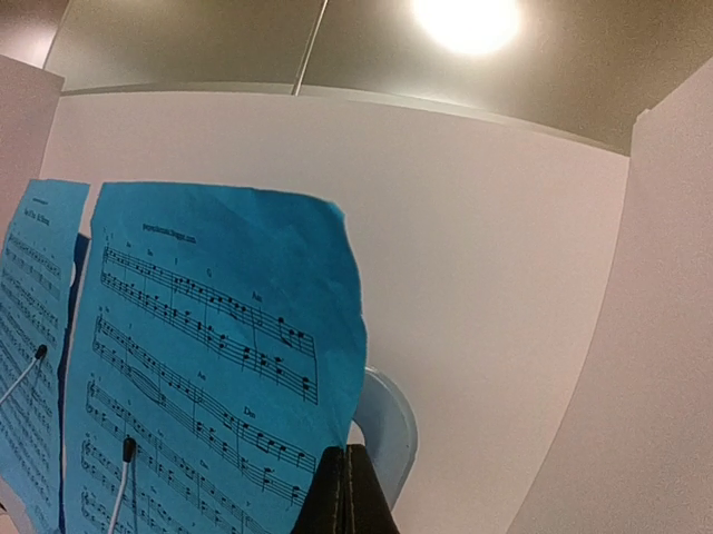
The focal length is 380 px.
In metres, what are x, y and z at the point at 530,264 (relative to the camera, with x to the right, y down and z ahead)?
(0.219, -0.004, 0.425)

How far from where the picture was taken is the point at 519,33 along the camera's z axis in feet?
1.515

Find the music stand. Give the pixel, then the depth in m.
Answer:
(392, 427), 0.122 m

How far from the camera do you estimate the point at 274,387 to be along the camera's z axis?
119 millimetres

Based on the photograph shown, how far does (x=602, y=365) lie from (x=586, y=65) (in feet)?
1.378

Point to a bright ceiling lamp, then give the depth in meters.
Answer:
[467,20], 0.484 meters

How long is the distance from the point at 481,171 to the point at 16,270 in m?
0.515

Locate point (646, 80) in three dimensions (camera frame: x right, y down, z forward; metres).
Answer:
(0.445, -0.280, 0.404)

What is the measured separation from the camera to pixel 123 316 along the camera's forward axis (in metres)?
0.165

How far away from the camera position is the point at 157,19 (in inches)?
26.21

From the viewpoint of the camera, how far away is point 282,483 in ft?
0.376

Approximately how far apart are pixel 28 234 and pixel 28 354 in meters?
0.102

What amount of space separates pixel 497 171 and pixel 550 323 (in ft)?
0.642

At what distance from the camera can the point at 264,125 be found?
1.732 feet

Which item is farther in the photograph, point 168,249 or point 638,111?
point 638,111

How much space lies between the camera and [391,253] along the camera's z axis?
477 mm

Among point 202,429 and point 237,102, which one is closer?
point 202,429

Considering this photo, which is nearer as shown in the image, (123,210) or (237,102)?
(123,210)

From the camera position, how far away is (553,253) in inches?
16.37
